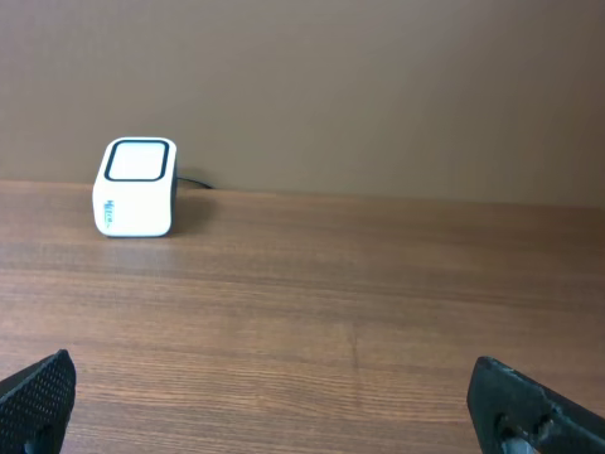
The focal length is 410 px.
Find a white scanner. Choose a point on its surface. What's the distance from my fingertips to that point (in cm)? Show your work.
Where the fingertips would meet: pixel (271, 375), depth ≈ 9.5 cm
White scanner: pixel (138, 180), depth ≈ 48.4 cm
Ahead = object depth - fingertip depth = 48.4 - 9.5 = 38.9 cm
Right of the fingertips ≈ -15.9 cm
Down from the fingertips ≈ -8.8 cm
Distance = √(ahead² + right² + down²) = √(38.9² + (-15.9)² + (-8.8)²) = 42.9 cm
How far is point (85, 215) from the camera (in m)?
0.543
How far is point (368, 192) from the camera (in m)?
0.634
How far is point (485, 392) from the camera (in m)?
0.088
